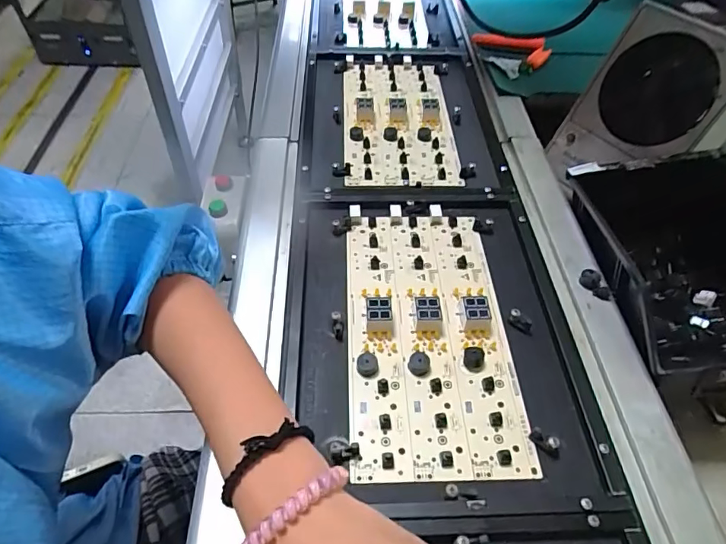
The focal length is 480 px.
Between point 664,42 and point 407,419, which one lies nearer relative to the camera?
point 407,419

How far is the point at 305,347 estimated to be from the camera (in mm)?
391

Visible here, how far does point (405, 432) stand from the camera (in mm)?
350

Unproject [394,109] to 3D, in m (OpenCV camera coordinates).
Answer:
(0.040, -0.204, 0.605)

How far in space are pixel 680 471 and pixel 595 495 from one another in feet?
0.208

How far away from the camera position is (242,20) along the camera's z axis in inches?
99.22

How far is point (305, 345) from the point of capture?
0.392 m

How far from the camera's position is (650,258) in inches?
20.93

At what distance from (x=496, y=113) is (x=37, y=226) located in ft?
1.680

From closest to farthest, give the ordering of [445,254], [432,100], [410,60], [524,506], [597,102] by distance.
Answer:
[524,506] < [445,254] < [597,102] < [432,100] < [410,60]

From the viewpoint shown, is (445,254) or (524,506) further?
(445,254)

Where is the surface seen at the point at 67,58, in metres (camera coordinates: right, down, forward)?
(-1.362, -0.983, 2.224)

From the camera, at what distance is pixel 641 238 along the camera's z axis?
0.536 metres

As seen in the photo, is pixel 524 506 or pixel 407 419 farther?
pixel 407 419

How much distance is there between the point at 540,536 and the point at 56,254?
0.332 m

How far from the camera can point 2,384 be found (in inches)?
9.88

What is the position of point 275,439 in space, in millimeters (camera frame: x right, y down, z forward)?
(-47, 91, 262)

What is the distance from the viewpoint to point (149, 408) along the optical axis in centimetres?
114.6

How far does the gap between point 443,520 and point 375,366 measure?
4.64 inches

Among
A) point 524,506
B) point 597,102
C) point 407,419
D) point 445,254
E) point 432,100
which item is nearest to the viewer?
point 524,506

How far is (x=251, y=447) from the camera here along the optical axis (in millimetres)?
255

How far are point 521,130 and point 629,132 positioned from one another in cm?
12.4

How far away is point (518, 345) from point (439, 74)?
435 millimetres
